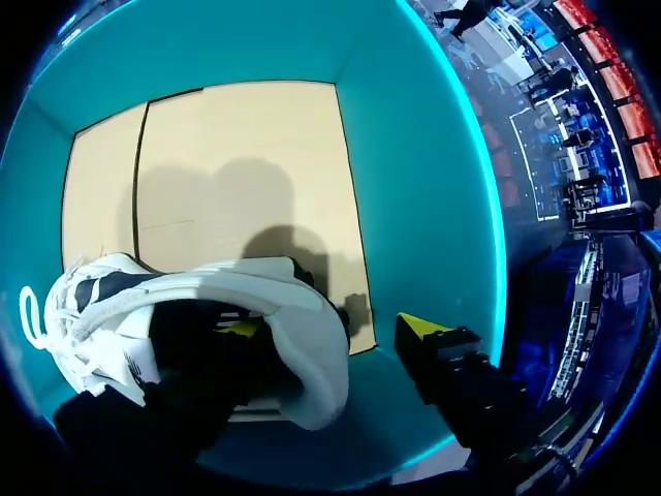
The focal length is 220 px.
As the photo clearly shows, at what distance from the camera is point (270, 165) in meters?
0.179

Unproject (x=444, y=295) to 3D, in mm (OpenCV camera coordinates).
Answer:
(60, 31, 107)

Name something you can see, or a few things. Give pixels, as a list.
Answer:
- white shoe [207, 301]

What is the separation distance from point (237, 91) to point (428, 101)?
7.24 inches

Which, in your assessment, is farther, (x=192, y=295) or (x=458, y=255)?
(x=458, y=255)

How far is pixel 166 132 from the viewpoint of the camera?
0.147 m

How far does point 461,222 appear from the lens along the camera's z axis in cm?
9.2

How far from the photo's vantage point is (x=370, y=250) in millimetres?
188

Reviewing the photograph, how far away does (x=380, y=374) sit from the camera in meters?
0.151

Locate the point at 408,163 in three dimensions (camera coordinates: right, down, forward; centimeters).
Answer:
(4.4, -4.5, 12.1)

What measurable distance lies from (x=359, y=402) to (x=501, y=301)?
0.374ft

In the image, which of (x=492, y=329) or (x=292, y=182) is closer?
(x=492, y=329)

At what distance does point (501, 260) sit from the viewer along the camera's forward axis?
7.5cm

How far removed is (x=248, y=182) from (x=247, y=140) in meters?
0.041

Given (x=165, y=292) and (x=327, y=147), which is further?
(x=327, y=147)

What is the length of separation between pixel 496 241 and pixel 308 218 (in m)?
0.147

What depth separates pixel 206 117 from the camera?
6.30 inches

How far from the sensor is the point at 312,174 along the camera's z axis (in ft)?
0.626
